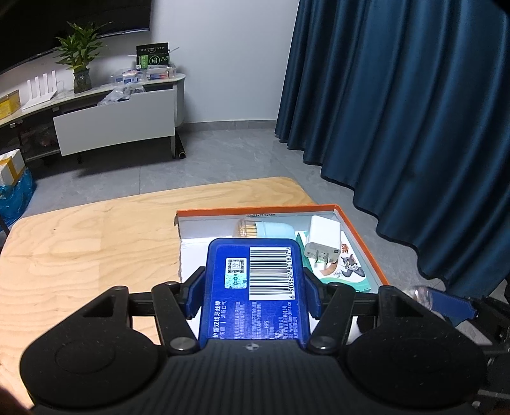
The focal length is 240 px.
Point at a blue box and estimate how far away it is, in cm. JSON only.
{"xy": [255, 296], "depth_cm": 11.6}
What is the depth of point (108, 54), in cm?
92.8
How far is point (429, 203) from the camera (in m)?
0.77
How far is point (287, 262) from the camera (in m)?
0.13
